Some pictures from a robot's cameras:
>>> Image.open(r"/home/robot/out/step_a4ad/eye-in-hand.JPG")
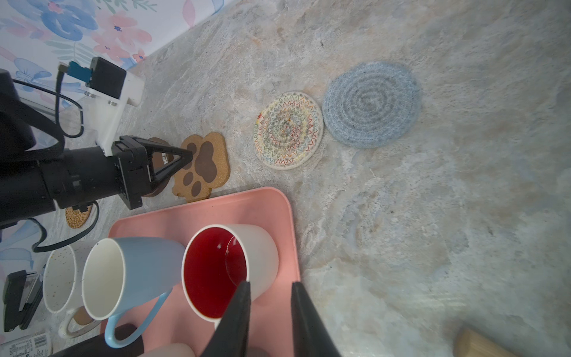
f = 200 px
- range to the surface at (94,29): 42.9 cm
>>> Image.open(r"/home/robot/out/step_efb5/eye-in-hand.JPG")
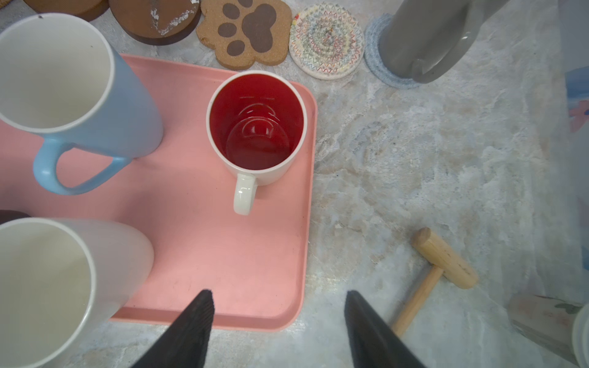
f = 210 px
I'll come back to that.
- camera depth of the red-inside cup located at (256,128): 24.0 cm
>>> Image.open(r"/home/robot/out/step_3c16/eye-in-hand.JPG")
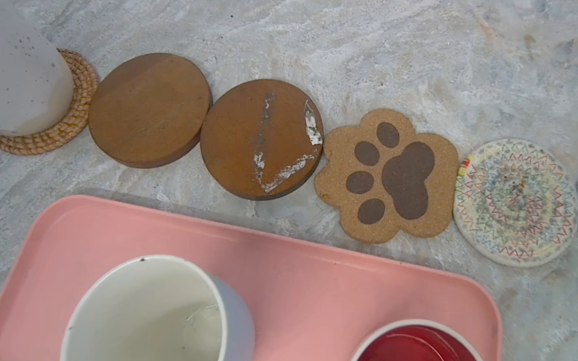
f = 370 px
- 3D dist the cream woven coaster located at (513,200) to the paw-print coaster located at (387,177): 11.1 cm
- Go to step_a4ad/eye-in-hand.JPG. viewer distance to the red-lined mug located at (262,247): 22.3 cm
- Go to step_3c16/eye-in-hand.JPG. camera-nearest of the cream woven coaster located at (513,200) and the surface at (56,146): the cream woven coaster located at (513,200)
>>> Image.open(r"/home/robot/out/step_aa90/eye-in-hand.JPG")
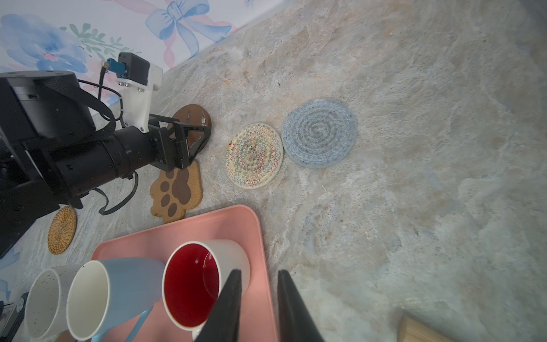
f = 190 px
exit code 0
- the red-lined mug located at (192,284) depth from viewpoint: 26.8 cm
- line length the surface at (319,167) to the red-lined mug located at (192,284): 23.7 cm
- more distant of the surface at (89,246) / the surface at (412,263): the surface at (89,246)
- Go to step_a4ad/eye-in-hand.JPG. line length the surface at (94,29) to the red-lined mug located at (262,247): 56.4 cm
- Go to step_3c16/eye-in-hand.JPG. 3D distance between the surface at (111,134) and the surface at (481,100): 34.5 cm
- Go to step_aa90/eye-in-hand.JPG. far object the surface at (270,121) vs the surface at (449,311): the surface at (270,121)
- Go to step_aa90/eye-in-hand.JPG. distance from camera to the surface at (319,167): 27.9 cm
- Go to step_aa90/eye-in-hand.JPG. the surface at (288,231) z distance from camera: 27.6 cm
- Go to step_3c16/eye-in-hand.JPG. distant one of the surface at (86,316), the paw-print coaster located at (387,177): the paw-print coaster located at (387,177)
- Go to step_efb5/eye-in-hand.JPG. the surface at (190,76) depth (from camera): 26.3 cm
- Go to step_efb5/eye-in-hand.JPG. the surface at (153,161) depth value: 24.4 cm
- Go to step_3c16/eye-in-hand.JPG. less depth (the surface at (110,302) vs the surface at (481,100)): the surface at (110,302)
